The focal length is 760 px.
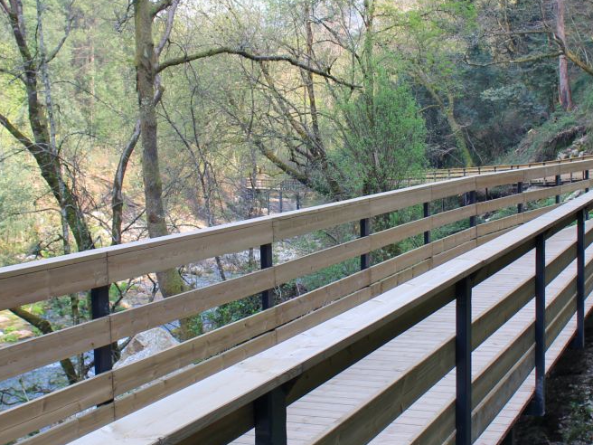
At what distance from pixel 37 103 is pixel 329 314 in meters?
8.35

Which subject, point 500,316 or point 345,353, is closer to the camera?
point 345,353

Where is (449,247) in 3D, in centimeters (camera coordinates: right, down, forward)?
(177, 29, 869)

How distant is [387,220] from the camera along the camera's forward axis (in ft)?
42.7

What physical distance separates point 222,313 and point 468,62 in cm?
2631

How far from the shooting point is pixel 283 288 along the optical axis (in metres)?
12.3

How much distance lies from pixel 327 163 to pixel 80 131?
4.92m

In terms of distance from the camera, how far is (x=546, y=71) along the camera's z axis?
114 ft

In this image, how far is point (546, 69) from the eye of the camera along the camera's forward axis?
113ft

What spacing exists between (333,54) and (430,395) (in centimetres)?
1558

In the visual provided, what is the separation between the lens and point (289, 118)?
1646 cm

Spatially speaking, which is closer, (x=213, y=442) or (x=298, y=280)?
(x=213, y=442)

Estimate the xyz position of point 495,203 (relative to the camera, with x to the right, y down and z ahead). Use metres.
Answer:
(2.50, -0.23, 9.38)

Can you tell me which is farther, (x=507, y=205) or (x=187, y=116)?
(x=187, y=116)

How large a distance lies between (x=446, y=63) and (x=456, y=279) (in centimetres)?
2677

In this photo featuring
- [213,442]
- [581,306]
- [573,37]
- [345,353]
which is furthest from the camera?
[573,37]

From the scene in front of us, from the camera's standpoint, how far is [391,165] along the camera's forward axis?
49.2ft

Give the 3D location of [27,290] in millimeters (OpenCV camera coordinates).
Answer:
(-1190, 302, 3485)

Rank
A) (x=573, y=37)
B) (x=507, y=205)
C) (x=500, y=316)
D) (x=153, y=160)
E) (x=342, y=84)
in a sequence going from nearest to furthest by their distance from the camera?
(x=500, y=316), (x=507, y=205), (x=153, y=160), (x=342, y=84), (x=573, y=37)

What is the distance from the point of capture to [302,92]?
17728 millimetres

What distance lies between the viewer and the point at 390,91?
14998 millimetres

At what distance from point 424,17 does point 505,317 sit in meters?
23.8

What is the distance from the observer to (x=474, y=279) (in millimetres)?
2977
